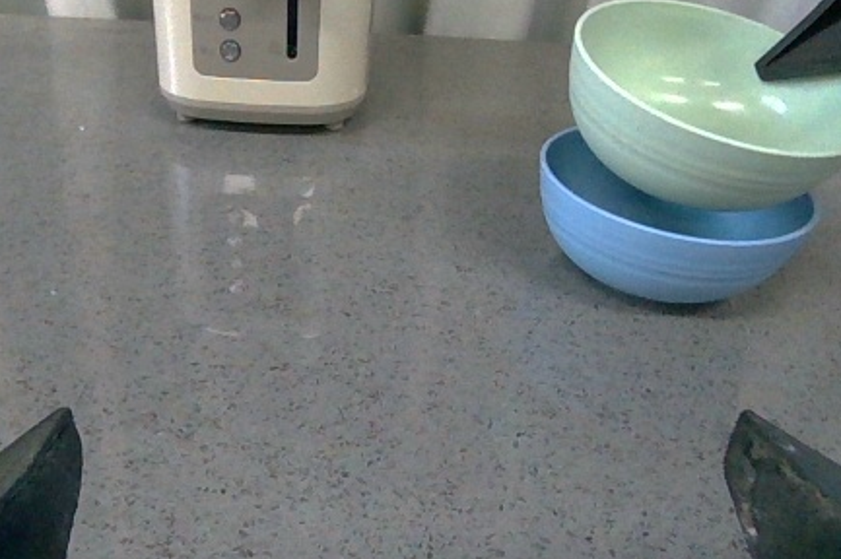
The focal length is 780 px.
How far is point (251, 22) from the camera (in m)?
0.500
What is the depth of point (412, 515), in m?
0.271
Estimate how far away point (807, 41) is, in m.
0.381
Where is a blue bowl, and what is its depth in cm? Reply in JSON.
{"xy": [667, 253], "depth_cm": 34.1}
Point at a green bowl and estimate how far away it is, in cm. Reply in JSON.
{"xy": [737, 158], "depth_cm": 32.3}
